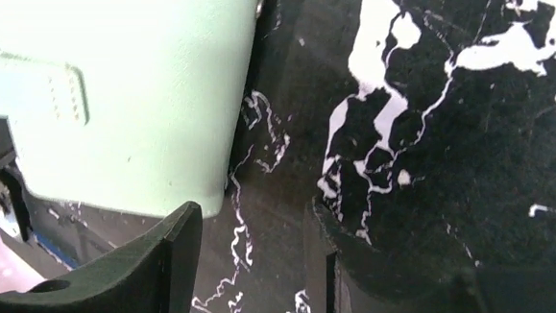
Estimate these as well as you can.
Input: Sideways adjustment for the strap at (x=7, y=84)? A rough figure will do.
Output: Left by 7 centimetres
Input: Looking down the gripper's axis, how far ahead of the tips is the card holder at (x=111, y=9)? A rough figure will do.
Output: Roughly 2 centimetres
Input: Identify whether the card holder at (x=111, y=9) is left or right of the gripper in the image.
Output: Left
